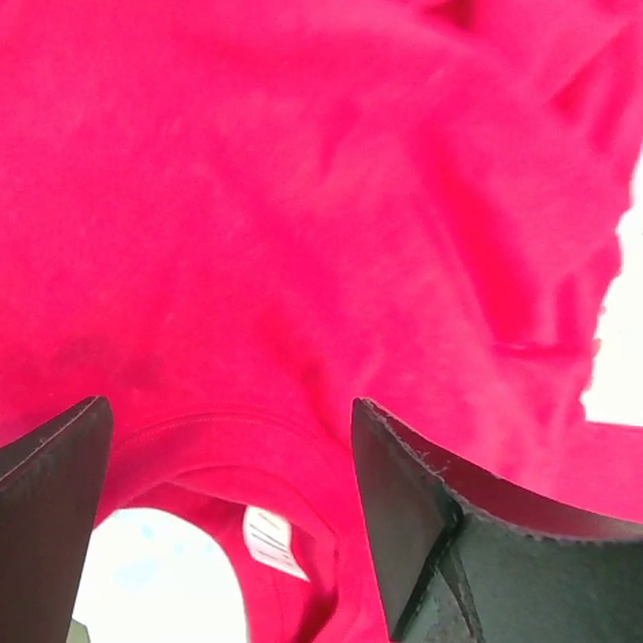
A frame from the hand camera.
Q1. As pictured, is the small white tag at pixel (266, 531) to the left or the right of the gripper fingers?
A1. right

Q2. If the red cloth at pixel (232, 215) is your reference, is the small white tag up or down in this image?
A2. down

